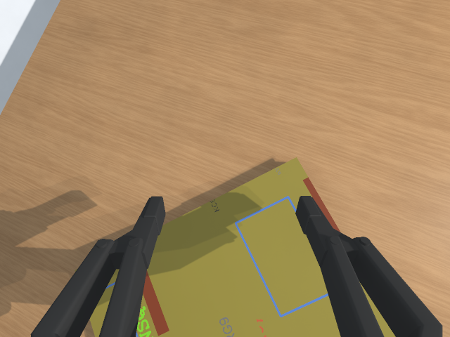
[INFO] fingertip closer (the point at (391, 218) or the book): The book.
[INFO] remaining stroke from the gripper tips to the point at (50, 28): 0.184 m.
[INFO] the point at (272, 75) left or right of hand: Right.
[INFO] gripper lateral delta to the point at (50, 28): Left by 0.191 m.
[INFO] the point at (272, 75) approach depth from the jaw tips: 0.100 m.
